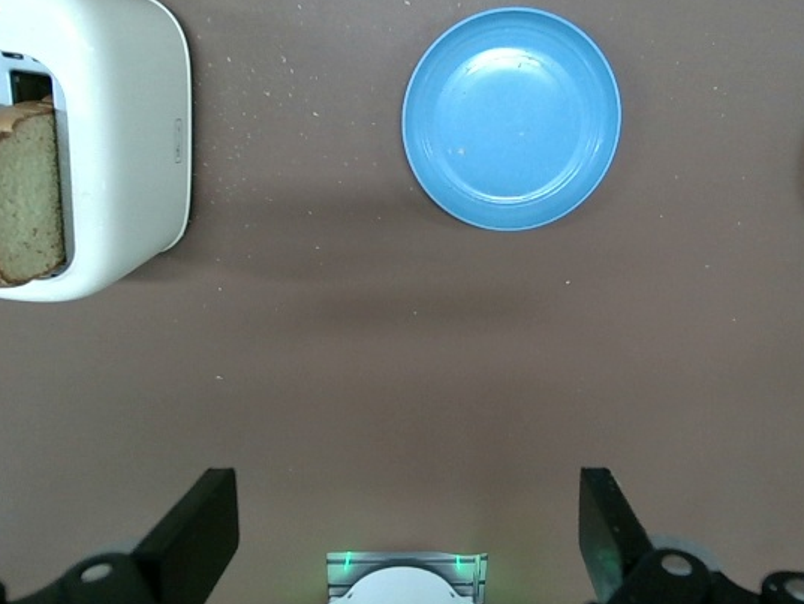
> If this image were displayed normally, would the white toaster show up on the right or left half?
left
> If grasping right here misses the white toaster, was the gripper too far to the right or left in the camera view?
right
